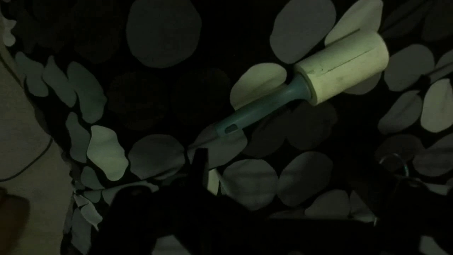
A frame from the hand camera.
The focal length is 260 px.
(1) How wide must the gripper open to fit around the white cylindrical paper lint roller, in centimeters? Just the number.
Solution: 6.0
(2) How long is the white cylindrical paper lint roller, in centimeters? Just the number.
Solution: 10.7
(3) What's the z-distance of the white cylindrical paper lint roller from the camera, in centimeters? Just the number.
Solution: 32.1
